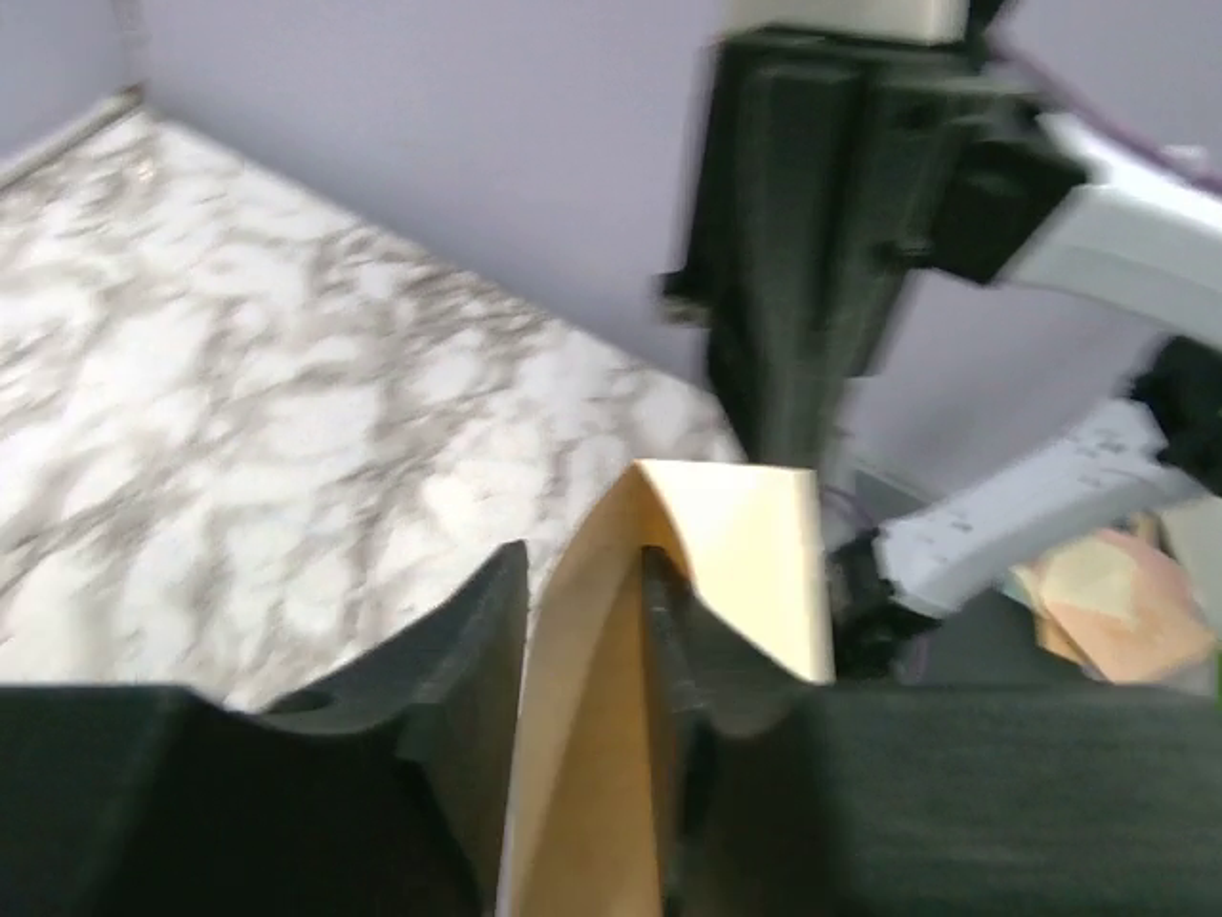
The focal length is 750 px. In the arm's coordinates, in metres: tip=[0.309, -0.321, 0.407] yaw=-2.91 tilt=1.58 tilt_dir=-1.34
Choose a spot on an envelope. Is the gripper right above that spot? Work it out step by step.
Envelope: pixel (736, 526)
Where the gripper would land: (343, 912)
Gap right in the picture ≈ 0.037 m
Gap up in the picture ≈ 0.019 m
Picture right, in the arm's axes = (cos(yaw), sin(yaw)) = (cos(-2.91), sin(-2.91)) = (-0.973, -0.230)
Picture up, in the arm's axes = (-sin(yaw), cos(yaw)) = (0.230, -0.973)
Move = gap right × picture right + gap up × picture up = 0.037 × (-0.973, -0.230) + 0.019 × (0.230, -0.973) = (-0.032, -0.027) m
Target = tip + move = (0.309, -0.321) + (-0.032, -0.027) = (0.277, -0.348) m
Length of the move = √((-0.032)² + (-0.027)²) = 0.042 m
Lined up (within 0.02 m)? 0.042 ≥ 0.02, so no
